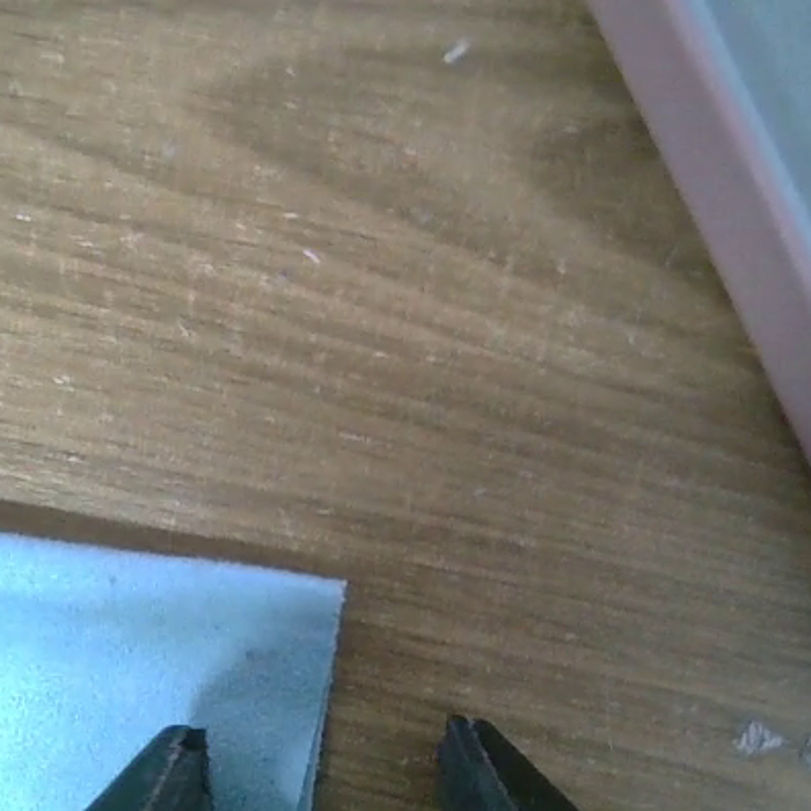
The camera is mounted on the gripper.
How far to the side of the end effector does the pink case at pixel (771, 308) lie?
a) left by 44 mm
b) right by 44 mm
b
How much does the wrist need to advance for the fingertips to be even with the pink case at pixel (771, 308)?
8 mm.
Measure how far the pink case at pixel (771, 308) sits above or below the gripper's centerline in the wrist view.
a) down by 53 mm
b) up by 53 mm
b
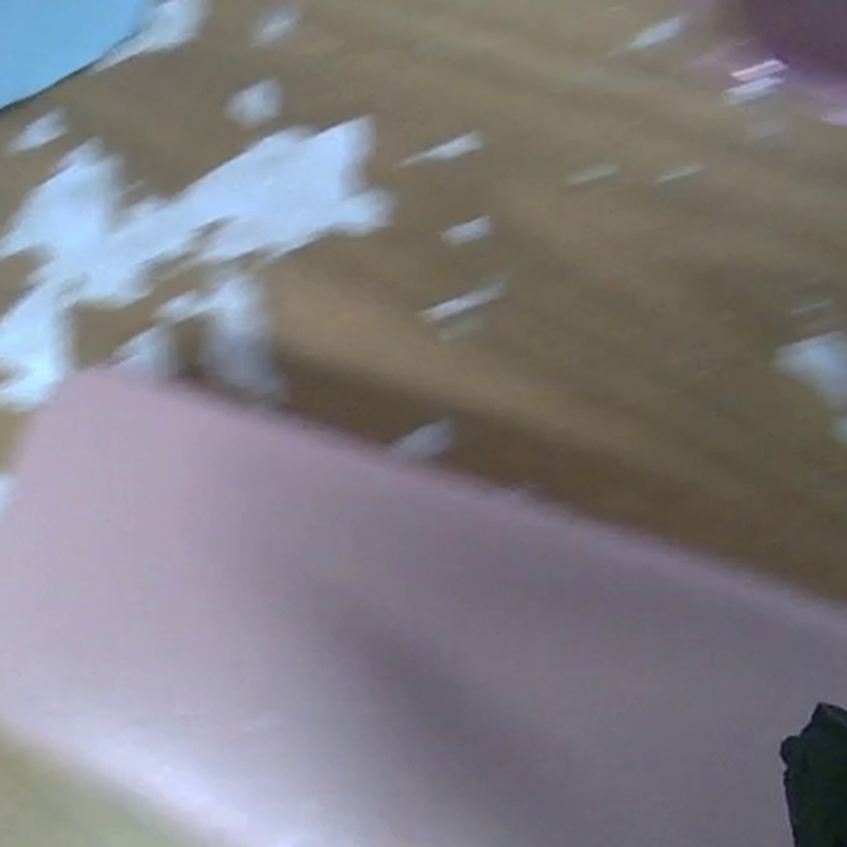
How far to the side of the end effector does the case at pixel (481, 710) lie?
a) right by 21 mm
b) left by 21 mm
a
How much does the wrist need to advance for the fingertips to be even with the case at pixel (481, 710)?
a) 24 mm
b) 37 mm
c) 59 mm
b
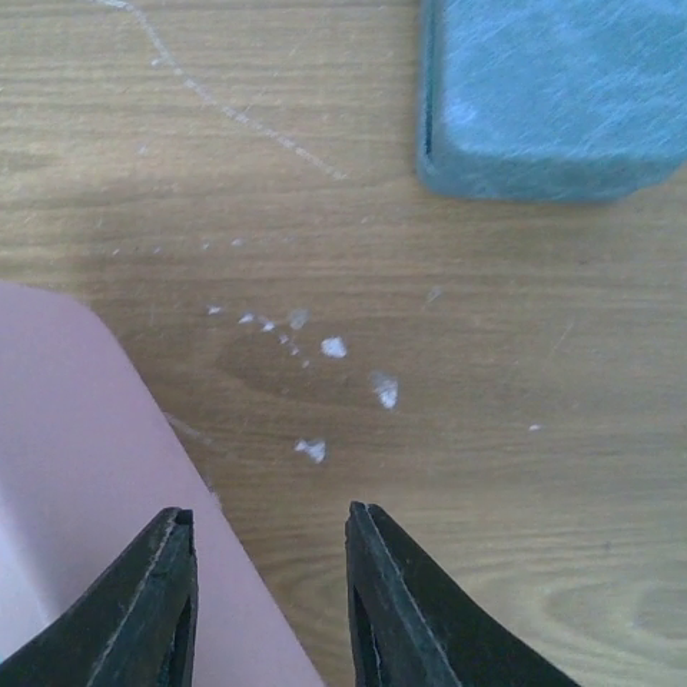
How far to the side of the end effector does the closed blue-grey case at pixel (560, 93) lie?
a) right by 74 mm
b) left by 74 mm
a
How much does the wrist need to advance for the fingertips to be even with the pink lid at pixel (23, 430)?
15 mm.
